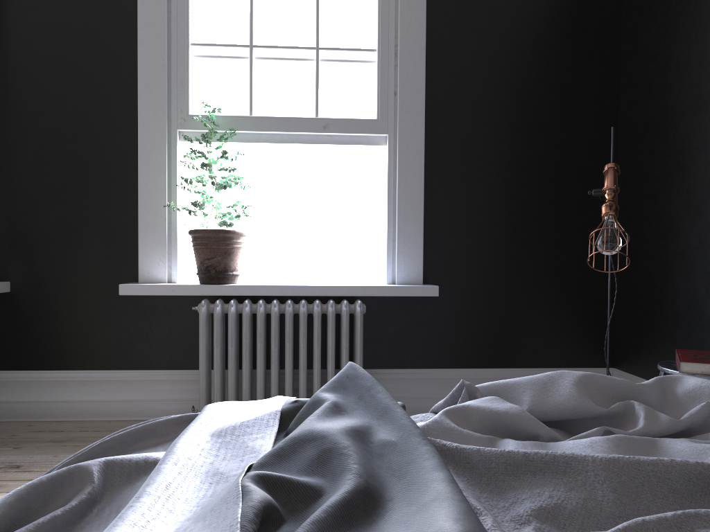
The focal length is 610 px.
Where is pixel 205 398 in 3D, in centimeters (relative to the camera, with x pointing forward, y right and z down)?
(376, -91, 74)

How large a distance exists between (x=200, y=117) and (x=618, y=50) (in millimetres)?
2872

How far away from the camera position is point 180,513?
0.96m

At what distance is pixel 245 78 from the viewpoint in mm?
3996

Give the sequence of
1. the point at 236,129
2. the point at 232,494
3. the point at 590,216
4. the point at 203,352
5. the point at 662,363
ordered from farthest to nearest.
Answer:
the point at 590,216 > the point at 236,129 > the point at 203,352 > the point at 662,363 > the point at 232,494

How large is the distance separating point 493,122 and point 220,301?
2.19 metres

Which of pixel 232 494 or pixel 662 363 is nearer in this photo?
pixel 232 494

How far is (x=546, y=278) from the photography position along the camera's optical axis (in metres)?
4.27

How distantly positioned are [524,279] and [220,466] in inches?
135

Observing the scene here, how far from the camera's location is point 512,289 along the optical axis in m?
4.26

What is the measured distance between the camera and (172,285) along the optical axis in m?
3.80

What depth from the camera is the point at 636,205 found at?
13.3ft

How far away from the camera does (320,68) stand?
159 inches

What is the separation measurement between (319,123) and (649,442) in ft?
10.5

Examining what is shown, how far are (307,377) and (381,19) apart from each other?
2420 mm

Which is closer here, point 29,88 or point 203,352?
point 203,352

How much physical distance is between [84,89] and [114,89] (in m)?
0.19

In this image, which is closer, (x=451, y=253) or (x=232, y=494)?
(x=232, y=494)

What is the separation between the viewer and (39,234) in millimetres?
4015

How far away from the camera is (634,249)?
4.07 metres

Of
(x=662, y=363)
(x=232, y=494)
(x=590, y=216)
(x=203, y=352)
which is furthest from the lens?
(x=590, y=216)

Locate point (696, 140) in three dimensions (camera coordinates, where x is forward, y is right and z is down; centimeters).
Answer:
(342, 190, -77)

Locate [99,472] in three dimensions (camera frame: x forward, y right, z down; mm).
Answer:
(1121, -466, 354)
